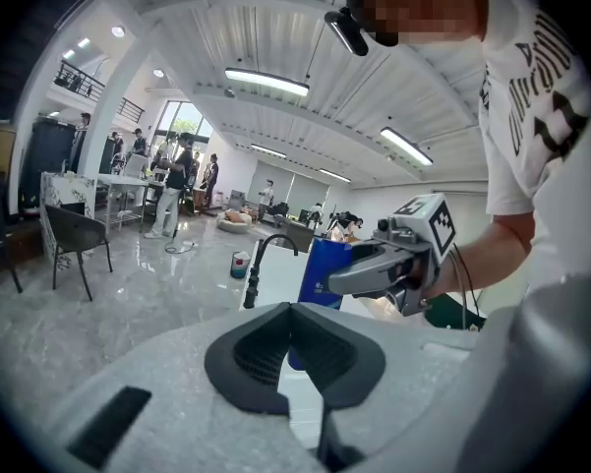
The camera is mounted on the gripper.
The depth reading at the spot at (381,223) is twenty centimetres.
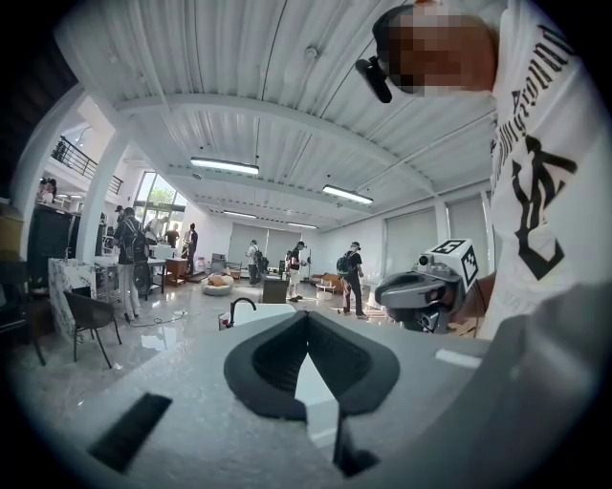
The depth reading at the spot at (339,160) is two hundred thirty-two centimetres.
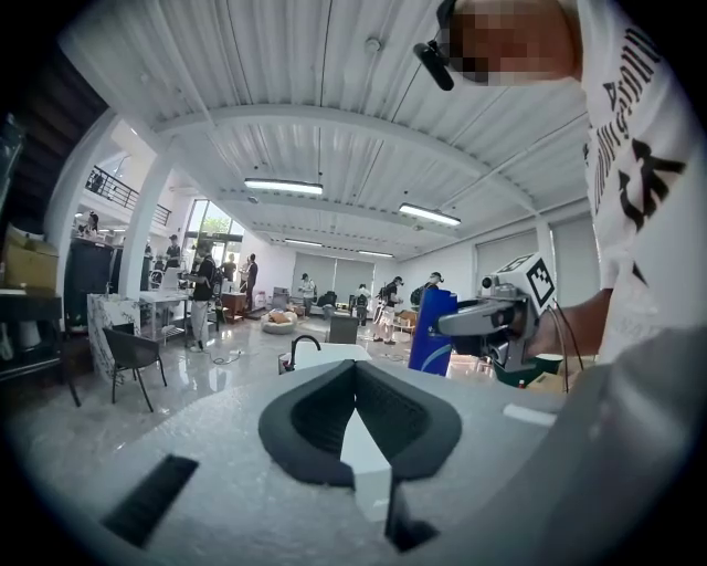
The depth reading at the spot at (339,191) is two hundred eighty-one centimetres.
